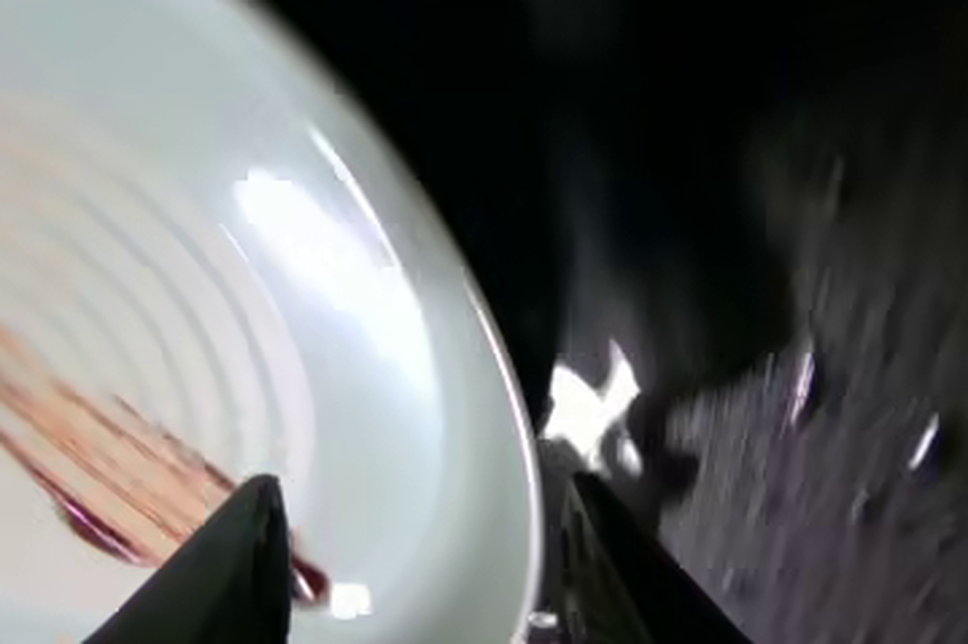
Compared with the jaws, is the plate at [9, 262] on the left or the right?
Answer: left
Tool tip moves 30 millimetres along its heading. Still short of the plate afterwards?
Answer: yes
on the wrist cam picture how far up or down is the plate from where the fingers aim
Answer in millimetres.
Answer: up by 14 millimetres
